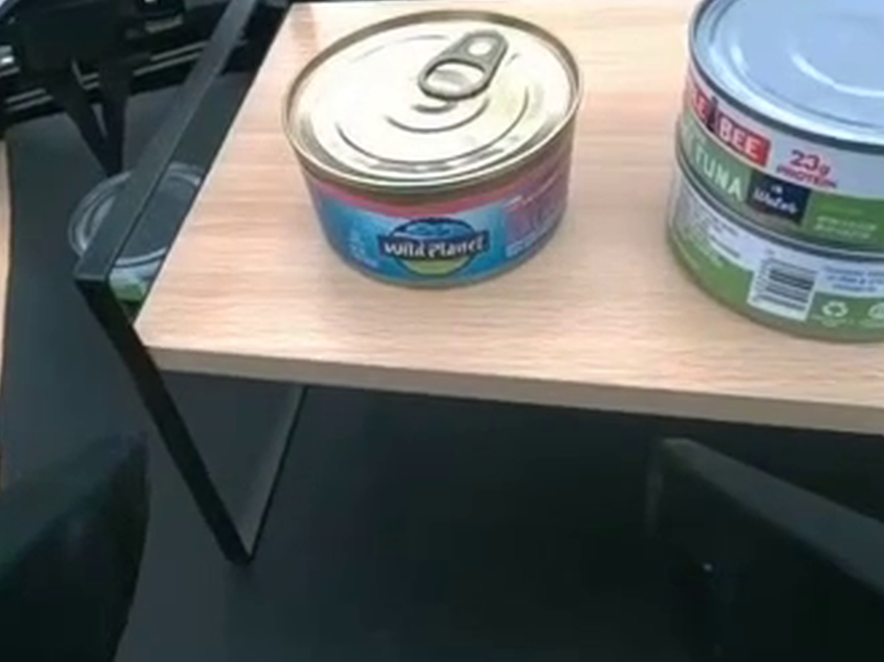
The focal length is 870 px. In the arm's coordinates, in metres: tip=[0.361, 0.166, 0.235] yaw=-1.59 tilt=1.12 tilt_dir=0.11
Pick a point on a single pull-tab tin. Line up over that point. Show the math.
Single pull-tab tin: at (432, 138)
Where the gripper would land: below the image
Error right in the image ≈ 0.005 m
Error up in the image ≈ 0.140 m
Image right, in the arm's axes = (cos(yaw), sin(yaw)) = (cos(-1.59), sin(-1.59)) = (-0.019, -1.000)
Image up, in the arm's axes = (-sin(yaw), cos(yaw)) = (1.000, -0.019)
Move = error right * image right + error up * image up = 0.005 * (-0.019, -1.000) + 0.140 * (1.000, -0.019) = (0.140, -0.008) m
New position = tip + move = (0.361, 0.166) + (0.140, -0.008) = (0.501, 0.158) m
Distance to move = sqrt(0.140^2 + (-0.008)^2) = 0.140 m
Already lined up (within 0.02 m)? 0.140 >= 0.02, so no
